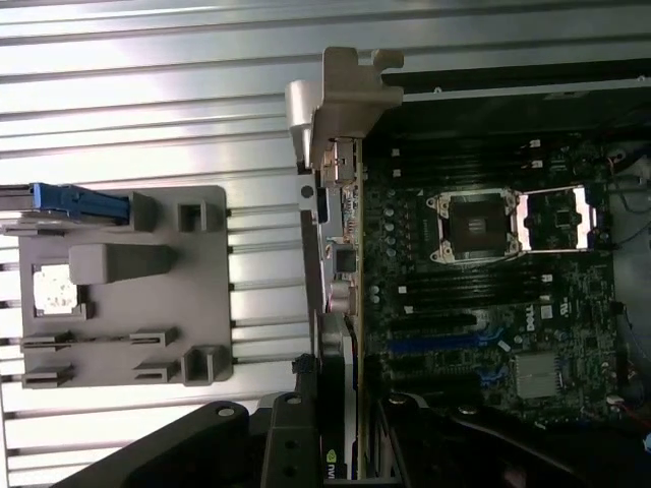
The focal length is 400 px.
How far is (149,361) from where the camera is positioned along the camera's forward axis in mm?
422

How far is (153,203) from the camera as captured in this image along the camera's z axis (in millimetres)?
418

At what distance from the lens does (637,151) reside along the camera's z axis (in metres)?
0.432

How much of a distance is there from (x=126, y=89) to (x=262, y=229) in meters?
0.210

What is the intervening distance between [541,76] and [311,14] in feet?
0.868

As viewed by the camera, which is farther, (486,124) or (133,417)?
(133,417)

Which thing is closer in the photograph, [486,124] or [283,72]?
[486,124]

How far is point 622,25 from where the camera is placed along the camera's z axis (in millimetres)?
424

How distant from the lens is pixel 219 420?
0.311 feet

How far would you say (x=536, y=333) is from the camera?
41.5cm

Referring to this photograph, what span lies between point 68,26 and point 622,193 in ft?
1.979

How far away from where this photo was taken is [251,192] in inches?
16.84

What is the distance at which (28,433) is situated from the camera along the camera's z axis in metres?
0.429

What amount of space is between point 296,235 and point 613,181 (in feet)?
1.074

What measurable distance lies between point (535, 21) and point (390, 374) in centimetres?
40.7

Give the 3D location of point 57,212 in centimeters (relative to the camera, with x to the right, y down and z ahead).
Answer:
(-19.2, -2.6, 28.5)

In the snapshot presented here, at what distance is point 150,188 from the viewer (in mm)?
423

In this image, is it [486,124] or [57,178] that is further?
[57,178]

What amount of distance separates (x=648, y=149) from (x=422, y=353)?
1.091 feet

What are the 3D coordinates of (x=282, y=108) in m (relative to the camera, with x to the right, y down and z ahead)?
(-0.045, -0.150, 0.427)

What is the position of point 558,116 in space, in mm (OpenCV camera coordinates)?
(212, -120, 358)
